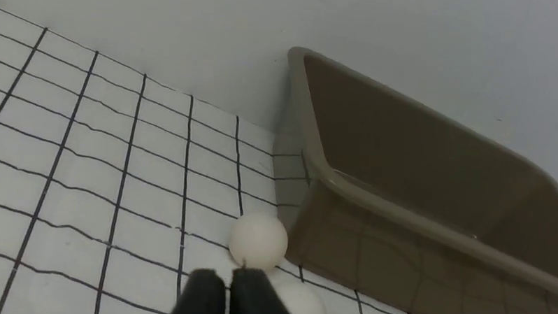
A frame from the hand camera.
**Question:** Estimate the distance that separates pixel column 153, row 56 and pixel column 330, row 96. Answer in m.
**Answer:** 0.164 metres

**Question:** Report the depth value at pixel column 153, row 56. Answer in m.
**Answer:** 0.569 metres

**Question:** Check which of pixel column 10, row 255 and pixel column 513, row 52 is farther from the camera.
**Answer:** pixel column 513, row 52

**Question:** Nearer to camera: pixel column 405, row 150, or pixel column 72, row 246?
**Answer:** pixel column 72, row 246

